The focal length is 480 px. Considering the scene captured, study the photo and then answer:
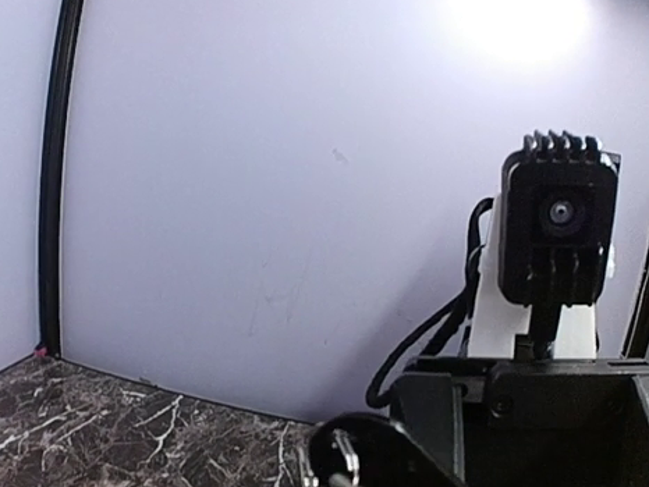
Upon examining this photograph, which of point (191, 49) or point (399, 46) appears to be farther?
point (191, 49)

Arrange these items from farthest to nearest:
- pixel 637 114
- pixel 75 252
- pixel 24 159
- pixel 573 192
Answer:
1. pixel 75 252
2. pixel 24 159
3. pixel 637 114
4. pixel 573 192

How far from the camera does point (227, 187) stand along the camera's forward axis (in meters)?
0.72

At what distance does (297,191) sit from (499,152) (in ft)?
0.98

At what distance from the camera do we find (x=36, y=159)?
0.72m

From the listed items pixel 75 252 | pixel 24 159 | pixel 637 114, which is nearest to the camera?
pixel 637 114

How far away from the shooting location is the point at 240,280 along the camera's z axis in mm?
738

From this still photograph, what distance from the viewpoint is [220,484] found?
499mm

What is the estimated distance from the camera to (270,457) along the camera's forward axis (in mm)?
575

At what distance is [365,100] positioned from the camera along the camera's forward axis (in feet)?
2.19

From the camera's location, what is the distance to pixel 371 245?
0.70m

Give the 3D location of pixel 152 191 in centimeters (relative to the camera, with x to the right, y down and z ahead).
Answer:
(-27.8, -8.7, 74.1)

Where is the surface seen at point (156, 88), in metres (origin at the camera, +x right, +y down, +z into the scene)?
(-0.268, -0.254, 0.715)

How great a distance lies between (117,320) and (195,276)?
0.604 feet

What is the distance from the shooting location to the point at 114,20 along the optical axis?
2.327 feet

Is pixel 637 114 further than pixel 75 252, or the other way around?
pixel 75 252

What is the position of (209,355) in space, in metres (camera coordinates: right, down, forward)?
(-0.191, 0.186, 0.765)

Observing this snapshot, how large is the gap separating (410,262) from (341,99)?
0.26m

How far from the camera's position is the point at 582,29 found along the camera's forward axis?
0.60 m

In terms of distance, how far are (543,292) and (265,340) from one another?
0.63 meters

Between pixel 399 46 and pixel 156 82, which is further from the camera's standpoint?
pixel 156 82

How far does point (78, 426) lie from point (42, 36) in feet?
2.08

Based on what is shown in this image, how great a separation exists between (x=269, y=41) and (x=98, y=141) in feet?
1.11
